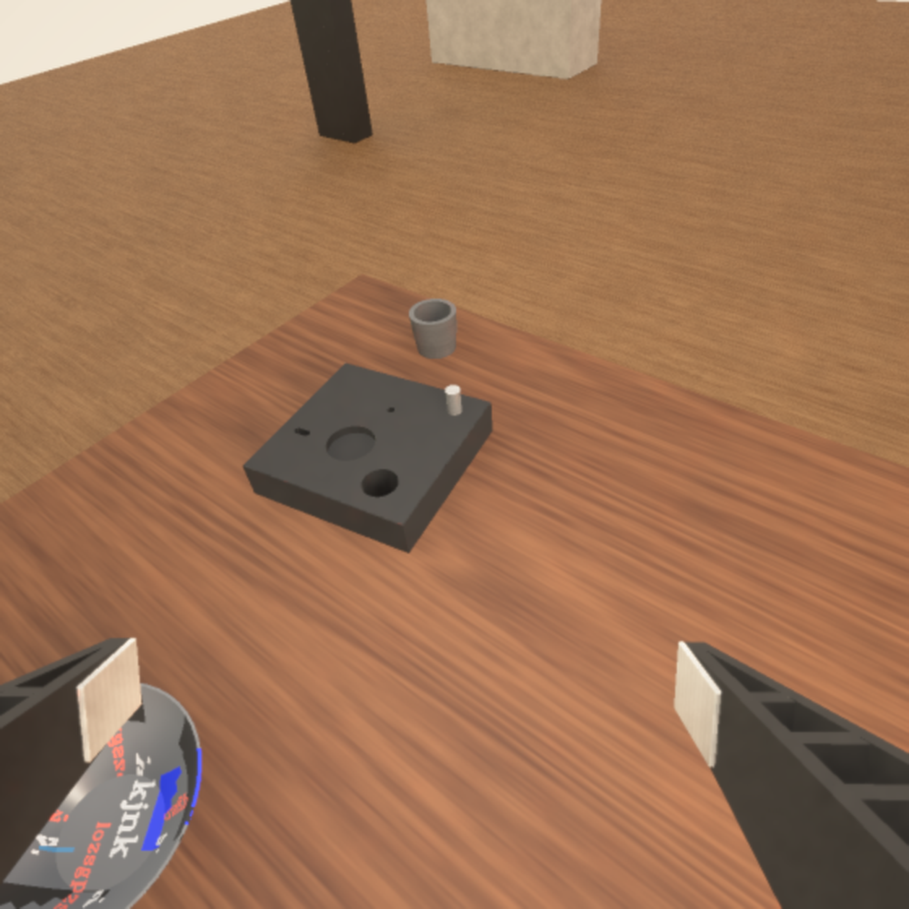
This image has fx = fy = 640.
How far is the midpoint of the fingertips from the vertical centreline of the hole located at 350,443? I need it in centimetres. 20.6
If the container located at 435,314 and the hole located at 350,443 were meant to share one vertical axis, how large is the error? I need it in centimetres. 12.6
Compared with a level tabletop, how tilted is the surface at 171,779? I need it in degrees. 48
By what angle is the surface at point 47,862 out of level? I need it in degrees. 46
